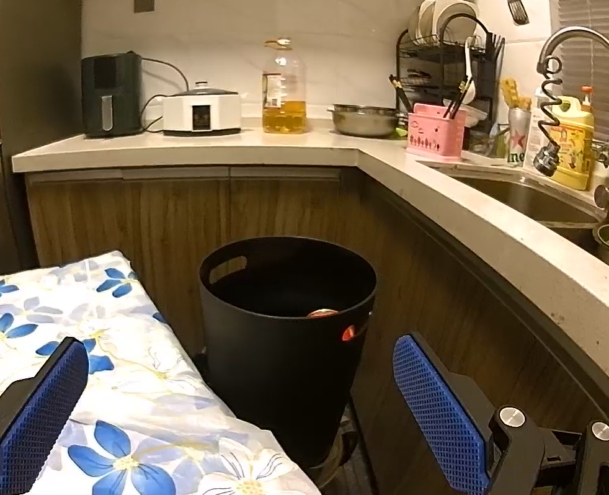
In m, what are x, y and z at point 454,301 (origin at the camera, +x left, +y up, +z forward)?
(-0.233, -0.082, 0.547)

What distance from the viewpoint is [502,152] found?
110.9 cm

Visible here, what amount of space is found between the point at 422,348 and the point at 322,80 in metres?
1.472

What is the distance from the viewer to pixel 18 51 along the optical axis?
749 mm

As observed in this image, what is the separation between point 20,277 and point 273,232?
660 mm

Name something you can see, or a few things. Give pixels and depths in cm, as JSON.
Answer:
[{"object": "pale countertop", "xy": [183, 144], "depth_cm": 92.3}, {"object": "white cooker", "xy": [202, 110], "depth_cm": 108.4}, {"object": "steel bowl", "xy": [366, 120], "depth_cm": 125.9}, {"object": "oil bottle", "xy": [284, 89], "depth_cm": 119.8}, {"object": "black air fryer", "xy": [112, 95], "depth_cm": 107.1}, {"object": "black bin", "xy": [287, 337], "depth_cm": 37.2}]

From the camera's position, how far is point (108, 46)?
120.0 cm

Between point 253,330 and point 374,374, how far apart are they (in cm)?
61.1

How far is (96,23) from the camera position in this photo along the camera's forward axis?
1.155 meters

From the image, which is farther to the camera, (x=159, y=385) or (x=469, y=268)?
(x=469, y=268)

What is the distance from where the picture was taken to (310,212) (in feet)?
3.371

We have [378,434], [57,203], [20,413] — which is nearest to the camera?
[20,413]

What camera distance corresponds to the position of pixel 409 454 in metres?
0.648

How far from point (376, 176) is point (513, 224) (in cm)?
43.4

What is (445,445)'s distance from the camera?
0.275 feet

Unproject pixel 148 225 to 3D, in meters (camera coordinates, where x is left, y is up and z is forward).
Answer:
(0.424, 0.059, 0.968)

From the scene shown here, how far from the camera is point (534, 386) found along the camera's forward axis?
0.347 metres

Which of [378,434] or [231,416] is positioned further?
[378,434]
